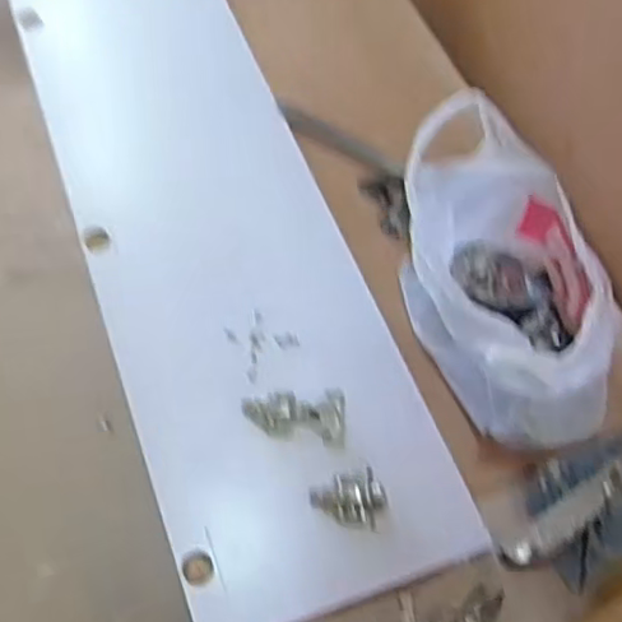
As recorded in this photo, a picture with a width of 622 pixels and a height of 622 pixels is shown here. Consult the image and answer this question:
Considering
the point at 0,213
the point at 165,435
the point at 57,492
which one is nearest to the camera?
the point at 165,435

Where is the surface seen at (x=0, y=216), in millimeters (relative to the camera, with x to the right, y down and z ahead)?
(-706, -216, 1683)

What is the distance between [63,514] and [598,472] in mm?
983

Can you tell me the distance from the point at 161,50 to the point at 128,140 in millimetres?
169

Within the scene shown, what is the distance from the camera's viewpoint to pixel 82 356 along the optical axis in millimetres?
1612

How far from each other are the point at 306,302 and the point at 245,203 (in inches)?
6.88

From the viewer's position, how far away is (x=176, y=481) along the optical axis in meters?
0.887

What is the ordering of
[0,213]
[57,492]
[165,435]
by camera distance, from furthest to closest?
[0,213] > [57,492] > [165,435]

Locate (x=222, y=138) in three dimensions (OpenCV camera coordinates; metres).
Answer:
(-0.133, -0.257, 1.124)

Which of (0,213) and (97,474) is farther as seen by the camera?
(0,213)

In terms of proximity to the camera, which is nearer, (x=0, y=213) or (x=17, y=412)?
(x=17, y=412)

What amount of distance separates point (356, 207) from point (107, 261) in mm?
350

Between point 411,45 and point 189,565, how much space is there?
83.7 cm

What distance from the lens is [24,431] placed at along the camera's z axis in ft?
4.910

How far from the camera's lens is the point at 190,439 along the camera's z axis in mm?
906

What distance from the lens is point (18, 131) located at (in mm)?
1832

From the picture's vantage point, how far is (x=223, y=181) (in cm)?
109.0

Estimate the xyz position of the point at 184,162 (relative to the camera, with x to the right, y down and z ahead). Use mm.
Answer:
(-187, -218, 1106)

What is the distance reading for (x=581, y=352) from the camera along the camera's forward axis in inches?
30.65

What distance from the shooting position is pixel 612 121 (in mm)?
1061

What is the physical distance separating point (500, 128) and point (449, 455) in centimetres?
38.0

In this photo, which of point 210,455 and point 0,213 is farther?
point 0,213

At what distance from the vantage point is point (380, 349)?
0.989 metres
